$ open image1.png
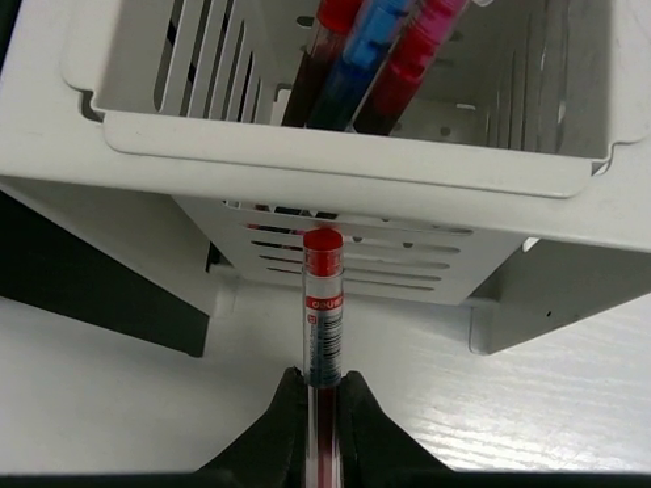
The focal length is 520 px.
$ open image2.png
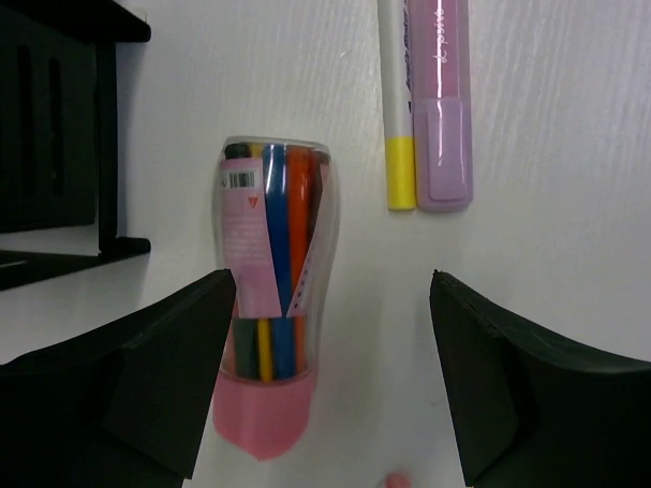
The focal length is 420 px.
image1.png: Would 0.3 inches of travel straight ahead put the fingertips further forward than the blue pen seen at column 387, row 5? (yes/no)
No

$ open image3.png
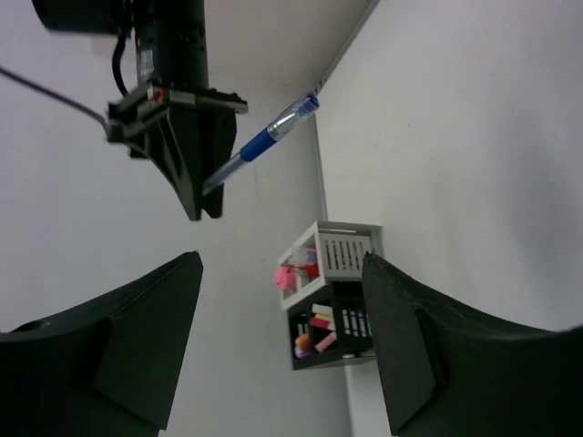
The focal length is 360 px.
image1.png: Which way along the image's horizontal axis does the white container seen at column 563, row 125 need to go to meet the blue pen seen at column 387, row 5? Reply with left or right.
Left

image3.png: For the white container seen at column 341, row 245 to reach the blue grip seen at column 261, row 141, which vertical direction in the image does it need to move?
Up

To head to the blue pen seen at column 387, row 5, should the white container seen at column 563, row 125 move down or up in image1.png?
Up

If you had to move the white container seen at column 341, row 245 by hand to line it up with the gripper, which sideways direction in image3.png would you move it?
Left

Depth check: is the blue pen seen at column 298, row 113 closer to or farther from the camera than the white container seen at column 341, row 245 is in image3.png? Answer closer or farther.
Closer

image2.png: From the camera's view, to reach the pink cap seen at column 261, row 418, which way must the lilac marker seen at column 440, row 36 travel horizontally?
Left

